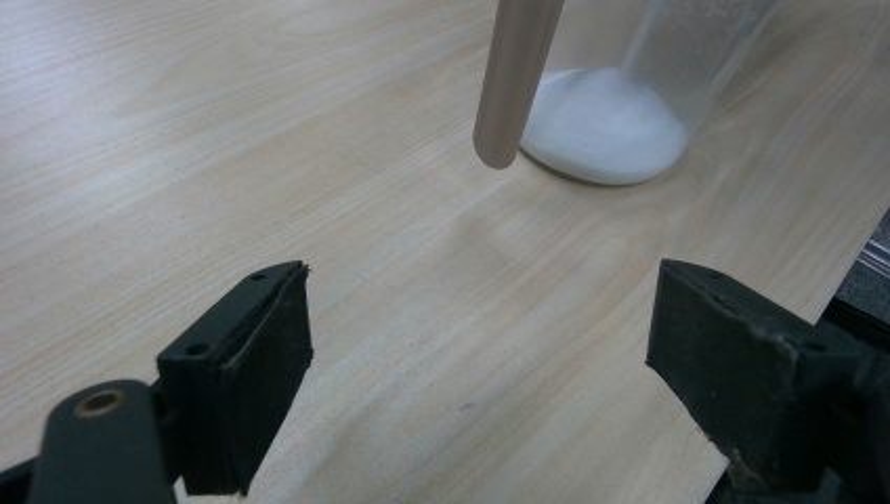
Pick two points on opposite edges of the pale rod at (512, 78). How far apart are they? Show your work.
Physical size ~ 1.6 cm
Edges: (486, 71), (536, 86)
Apparent size = sqrt((536 - 486)**2 + (86 - 71)**2) = 52 px
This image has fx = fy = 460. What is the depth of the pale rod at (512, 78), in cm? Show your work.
Distance = focal length * physical size / apparent size = 460 * 1.6 / 52 = 14.2 cm
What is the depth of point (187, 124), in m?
0.189
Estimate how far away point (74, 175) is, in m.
0.168
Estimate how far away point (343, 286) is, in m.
0.149
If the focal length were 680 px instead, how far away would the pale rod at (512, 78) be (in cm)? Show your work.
Distance = focal length * physical size / apparent size = 680 * 1.6 / 52 = 20.9 cm
